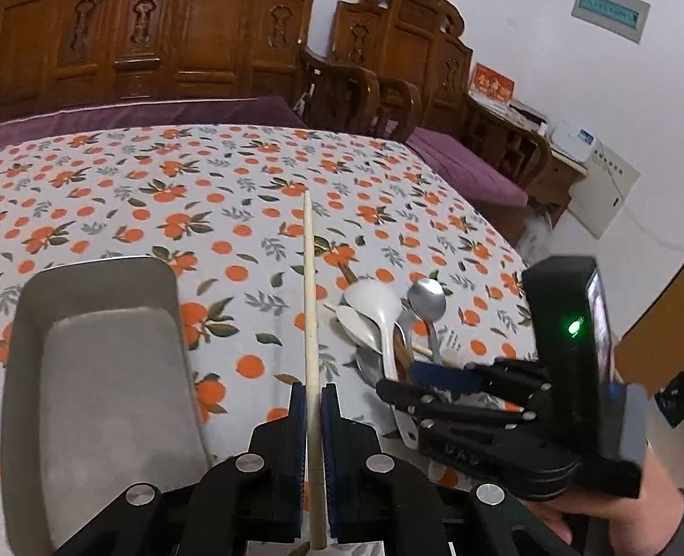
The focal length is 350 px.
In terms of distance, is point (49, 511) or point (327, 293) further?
point (327, 293)

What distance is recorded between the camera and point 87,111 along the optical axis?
0.798m

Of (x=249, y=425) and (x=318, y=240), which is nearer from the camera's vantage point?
(x=249, y=425)

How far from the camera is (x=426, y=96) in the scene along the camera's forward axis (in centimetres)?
140.6

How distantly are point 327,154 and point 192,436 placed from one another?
52.0cm

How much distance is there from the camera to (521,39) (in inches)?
54.54

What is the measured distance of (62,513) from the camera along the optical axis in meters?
0.124

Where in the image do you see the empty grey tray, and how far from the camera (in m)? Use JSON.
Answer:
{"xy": [28, 352], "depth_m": 0.167}

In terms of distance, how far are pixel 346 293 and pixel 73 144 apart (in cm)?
51.5

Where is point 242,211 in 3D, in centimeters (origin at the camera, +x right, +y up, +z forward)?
(-11.5, 7.9, 39.7)

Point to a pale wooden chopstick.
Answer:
(310, 318)

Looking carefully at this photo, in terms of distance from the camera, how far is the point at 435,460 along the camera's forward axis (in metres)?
0.158

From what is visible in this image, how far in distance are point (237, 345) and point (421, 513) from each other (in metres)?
0.226

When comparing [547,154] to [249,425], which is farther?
[547,154]

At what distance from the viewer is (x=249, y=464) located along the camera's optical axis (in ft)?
0.243

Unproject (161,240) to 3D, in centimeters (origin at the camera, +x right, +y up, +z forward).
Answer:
(-18.2, 4.1, 32.3)

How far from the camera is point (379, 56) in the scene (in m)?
1.237

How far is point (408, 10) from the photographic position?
115.0cm

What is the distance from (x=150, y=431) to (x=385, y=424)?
169 millimetres
